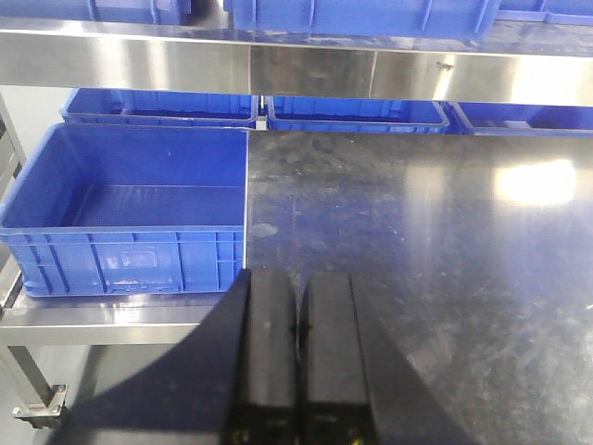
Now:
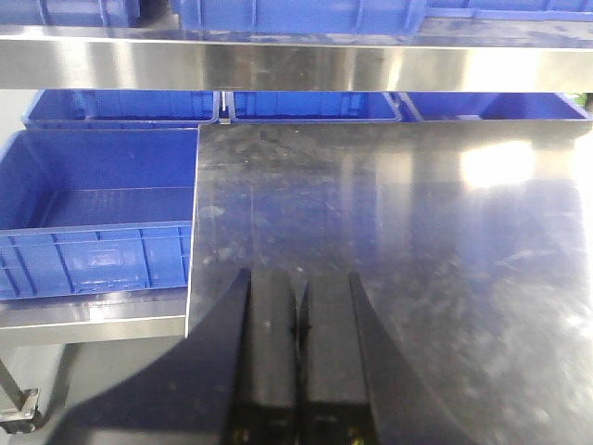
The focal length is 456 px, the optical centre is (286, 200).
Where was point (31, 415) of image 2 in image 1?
[58, 412]
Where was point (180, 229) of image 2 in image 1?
[217, 234]
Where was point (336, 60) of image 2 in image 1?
[398, 66]
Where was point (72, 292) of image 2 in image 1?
[105, 292]
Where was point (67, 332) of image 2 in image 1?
[98, 333]
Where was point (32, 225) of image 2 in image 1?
[68, 222]
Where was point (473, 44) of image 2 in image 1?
[548, 53]
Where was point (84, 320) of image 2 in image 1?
[115, 322]
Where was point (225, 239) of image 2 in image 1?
[279, 263]
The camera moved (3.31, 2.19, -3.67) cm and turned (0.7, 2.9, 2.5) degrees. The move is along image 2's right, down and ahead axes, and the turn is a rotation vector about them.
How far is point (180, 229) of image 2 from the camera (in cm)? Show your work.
Same point in image 1: (217, 234)
Lens distortion: small
Corrected for the turn = (217, 234) rotated by (-0.7, -2.9, -2.5) degrees = (195, 243)
Shift in x = 195 - 180 = 15 px
Pixels from centre = 195 - 286 = -91 px
Depth = (focal length · move right - pixels from centre · move ahead) / shift = (456 · 3.31 - (-91) · (-3.67)) / 15 = (1509.36 - 333.97) / 15 = 1175.39 / 15 = 78.4 cm
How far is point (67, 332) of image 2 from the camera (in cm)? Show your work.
Same point in image 1: (98, 333)
Lens distortion: small
Corrected for the turn = (98, 333) rotated by (-0.7, -2.9, -2.5) degrees = (76, 351)
Shift in y = 351 - 332 = 19 px
Pixels from centre = 351 - 200 = 151 px
Depth = (focal length · move down - pixels from centre · move ahead) / shift = (456 · 2.19 - 151 · (-3.67)) / 19 = (998.64 - (-554.17)) / 19 = 1552.81 / 19 = 81.7 cm
